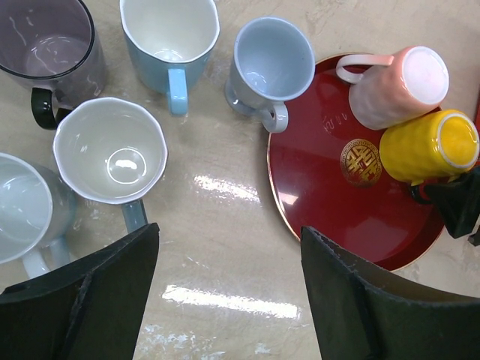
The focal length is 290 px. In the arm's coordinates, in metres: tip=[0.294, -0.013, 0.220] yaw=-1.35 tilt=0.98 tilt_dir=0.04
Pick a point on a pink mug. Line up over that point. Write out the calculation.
Pink mug: pixel (406, 82)
Spot straight below the gripper: (191, 221)
Error right in the image ≈ 0.229 m
Error up in the image ≈ 0.159 m
Image right, in the arm's axes = (cos(yaw), sin(yaw)) = (cos(-1.35), sin(-1.35)) = (0.219, -0.976)
Image up, in the arm's axes = (-sin(yaw), cos(yaw)) = (0.976, 0.219)
Move = error right × image right + error up × image up = 0.229 × (0.219, -0.976) + 0.159 × (0.976, 0.219) = (0.205, -0.189) m
Target = tip + move = (0.294, -0.013) + (0.205, -0.189) = (0.499, -0.202) m
Distance to move = √(0.205² + (-0.189)²) = 0.279 m
Already lined up (within 0.02 m)? 0.279 ≥ 0.02, so no
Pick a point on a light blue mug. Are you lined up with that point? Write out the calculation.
Light blue mug: pixel (170, 35)
Spot straight below the gripper: (191, 221)
Error right in the image ≈ -0.032 m
Error up in the image ≈ 0.168 m
Image right, in the arm's axes = (cos(yaw), sin(yaw)) = (cos(-1.35), sin(-1.35)) = (0.219, -0.976)
Image up, in the arm's axes = (-sin(yaw), cos(yaw)) = (0.976, 0.219)
Move = error right × image right + error up × image up = -0.032 × (0.219, -0.976) + 0.168 × (0.976, 0.219) = (0.157, 0.068) m
Target = tip + move = (0.294, -0.013) + (0.157, 0.068) = (0.451, 0.055) m
Distance to move = √(0.157² + 0.068²) = 0.171 m
Lined up (within 0.02 m)? 0.171 ≥ 0.02, so no
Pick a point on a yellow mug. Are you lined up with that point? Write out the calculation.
Yellow mug: pixel (433, 145)
Spot straight below the gripper: (191, 221)
Error right in the image ≈ 0.278 m
Error up in the image ≈ 0.091 m
Image right, in the arm's axes = (cos(yaw), sin(yaw)) = (cos(-1.35), sin(-1.35)) = (0.219, -0.976)
Image up, in the arm's axes = (-sin(yaw), cos(yaw)) = (0.976, 0.219)
Move = error right × image right + error up × image up = 0.278 × (0.219, -0.976) + 0.091 × (0.976, 0.219) = (0.150, -0.251) m
Target = tip + move = (0.294, -0.013) + (0.150, -0.251) = (0.444, -0.264) m
Distance to move = √(0.150² + (-0.251)²) = 0.292 m
Lined up (within 0.02 m)? 0.292 ≥ 0.02, so no
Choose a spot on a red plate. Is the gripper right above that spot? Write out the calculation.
Red plate: pixel (332, 187)
Spot straight below the gripper: (191, 221)
Error right in the image ≈ 0.189 m
Error up in the image ≈ 0.047 m
Image right, in the arm's axes = (cos(yaw), sin(yaw)) = (cos(-1.35), sin(-1.35)) = (0.219, -0.976)
Image up, in the arm's axes = (-sin(yaw), cos(yaw)) = (0.976, 0.219)
Move = error right × image right + error up × image up = 0.189 × (0.219, -0.976) + 0.047 × (0.976, 0.219) = (0.087, -0.174) m
Target = tip + move = (0.294, -0.013) + (0.087, -0.174) = (0.381, -0.187) m
Distance to move = √(0.087² + (-0.174)²) = 0.195 m
Lined up (within 0.02 m)? 0.195 ≥ 0.02, so no
